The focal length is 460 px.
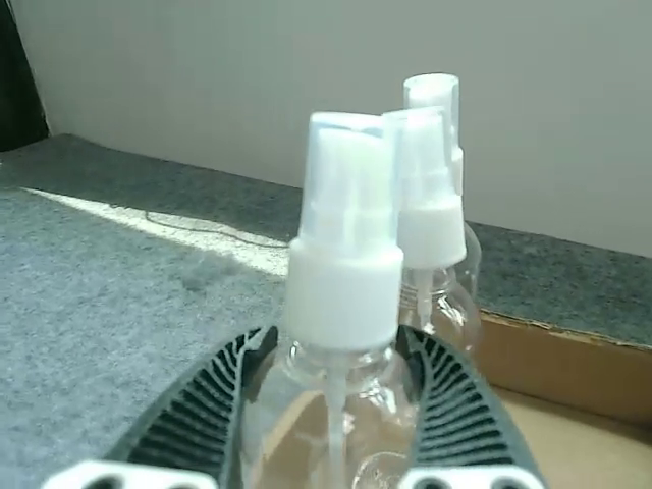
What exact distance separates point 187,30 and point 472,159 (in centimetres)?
29.2

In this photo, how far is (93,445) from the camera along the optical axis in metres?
0.202

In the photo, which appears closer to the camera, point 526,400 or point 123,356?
point 526,400

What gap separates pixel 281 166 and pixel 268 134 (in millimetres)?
33

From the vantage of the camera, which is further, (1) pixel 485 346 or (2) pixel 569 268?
(2) pixel 569 268

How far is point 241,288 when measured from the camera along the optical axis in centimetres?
30.4

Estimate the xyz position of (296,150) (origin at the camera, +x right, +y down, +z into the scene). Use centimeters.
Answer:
(-3.9, -9.1, 43.7)

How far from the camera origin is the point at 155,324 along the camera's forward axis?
0.274 m

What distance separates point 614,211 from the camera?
32.8cm

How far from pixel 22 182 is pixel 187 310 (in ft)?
1.036

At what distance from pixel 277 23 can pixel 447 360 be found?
0.365 meters

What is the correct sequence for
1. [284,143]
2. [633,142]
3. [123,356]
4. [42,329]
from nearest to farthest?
1. [123,356]
2. [42,329]
3. [633,142]
4. [284,143]

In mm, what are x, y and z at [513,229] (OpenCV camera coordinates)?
(140, -12, 366)

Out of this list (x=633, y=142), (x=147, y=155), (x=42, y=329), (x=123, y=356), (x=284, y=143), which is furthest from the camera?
(x=147, y=155)

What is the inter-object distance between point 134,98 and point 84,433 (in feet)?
1.335

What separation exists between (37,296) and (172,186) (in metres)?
0.184

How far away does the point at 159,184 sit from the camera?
1.522 ft

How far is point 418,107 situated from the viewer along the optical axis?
145 mm

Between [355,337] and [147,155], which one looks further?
[147,155]

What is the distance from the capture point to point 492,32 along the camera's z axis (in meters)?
0.315

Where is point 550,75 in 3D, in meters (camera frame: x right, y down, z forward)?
(0.143, -0.114, 0.310)

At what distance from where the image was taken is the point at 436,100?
0.143m

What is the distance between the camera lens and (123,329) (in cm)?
27.1
